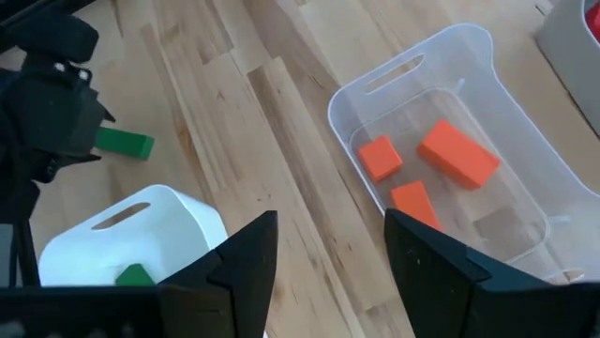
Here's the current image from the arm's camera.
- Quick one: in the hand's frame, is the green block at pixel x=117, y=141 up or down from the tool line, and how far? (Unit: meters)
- down 0.037 m
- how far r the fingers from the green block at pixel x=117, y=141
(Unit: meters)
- 0.341 m
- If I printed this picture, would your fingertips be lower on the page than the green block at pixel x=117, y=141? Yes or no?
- yes
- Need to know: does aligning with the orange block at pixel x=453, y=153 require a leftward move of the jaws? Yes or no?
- no
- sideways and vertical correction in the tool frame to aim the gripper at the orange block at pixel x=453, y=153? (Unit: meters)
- right 0.116 m and down 0.023 m
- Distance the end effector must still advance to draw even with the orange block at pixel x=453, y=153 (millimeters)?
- 154 mm
